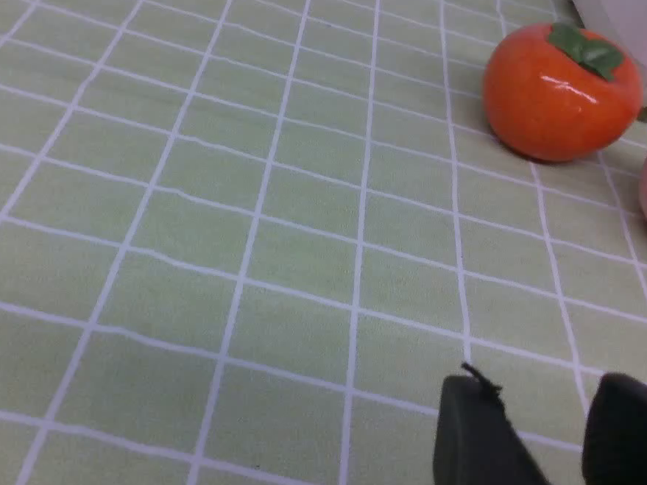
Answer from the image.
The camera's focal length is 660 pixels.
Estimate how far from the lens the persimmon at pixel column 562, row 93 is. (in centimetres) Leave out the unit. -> 34.5
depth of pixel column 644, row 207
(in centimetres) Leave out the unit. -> 35.2
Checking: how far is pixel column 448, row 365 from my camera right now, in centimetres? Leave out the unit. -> 26.1
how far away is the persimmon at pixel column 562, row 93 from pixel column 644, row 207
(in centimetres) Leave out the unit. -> 7.2
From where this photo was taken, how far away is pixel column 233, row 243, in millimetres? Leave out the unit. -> 274
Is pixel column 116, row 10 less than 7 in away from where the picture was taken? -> no
